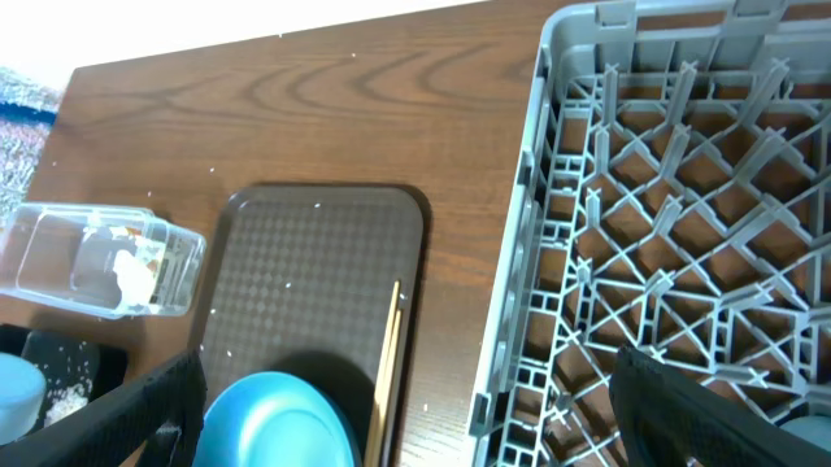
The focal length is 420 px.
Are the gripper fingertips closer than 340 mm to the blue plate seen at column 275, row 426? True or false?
false
